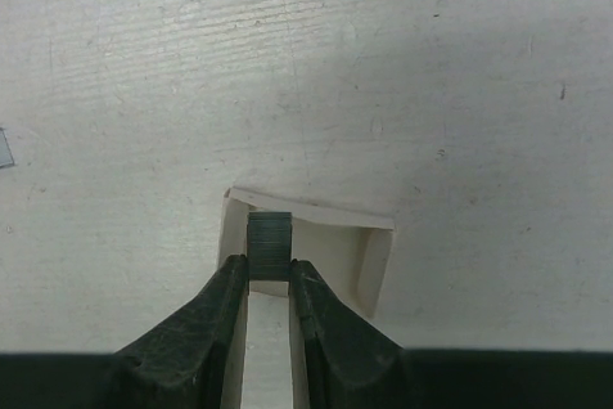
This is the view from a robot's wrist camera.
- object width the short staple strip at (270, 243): 1.3 centimeters
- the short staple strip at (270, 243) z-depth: 14.7 centimeters
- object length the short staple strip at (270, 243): 2.1 centimeters
